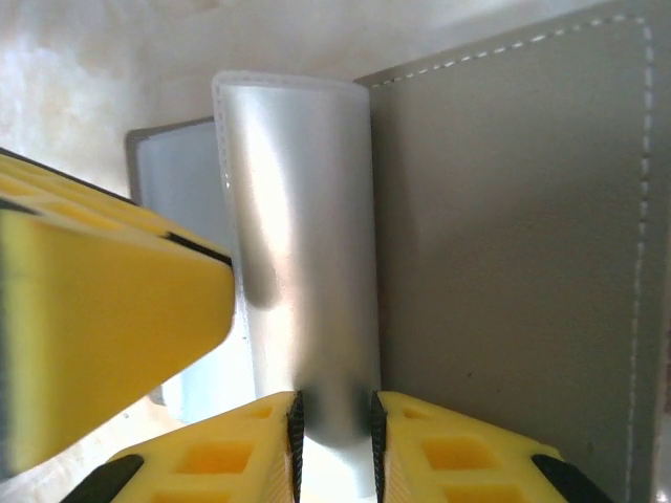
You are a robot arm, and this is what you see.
[request] distance from camera to the spot at pixel (325, 242) in cm? Return JSON.
[reply] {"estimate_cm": 8.5}
[request] Could you estimate how far the spot at pixel (538, 224) is from the camera in cm? Return JSON.
[reply] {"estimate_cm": 8.6}
[request] Please determine how far apart the spot at pixel (538, 224) and the spot at pixel (260, 424) are. Use cm. Return JSON.
[reply] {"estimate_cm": 6.8}
[request] How far off is the spot at pixel (168, 450) from the spot at pixel (643, 394) in cm? Return JSON.
[reply] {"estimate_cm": 8.8}
[request] How do the spot at pixel (598, 468) and the spot at pixel (168, 450) compare, which is closer to the camera? Return JSON.
[reply] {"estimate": "spot at pixel (168, 450)"}
[request] Is the camera more than 5 cm away from the spot at pixel (513, 177)? Return JSON.
[reply] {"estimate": true}
[request] Next, the distance between the spot at pixel (513, 177) and the spot at pixel (598, 468). Use cm. Return JSON.
[reply] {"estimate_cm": 6.4}
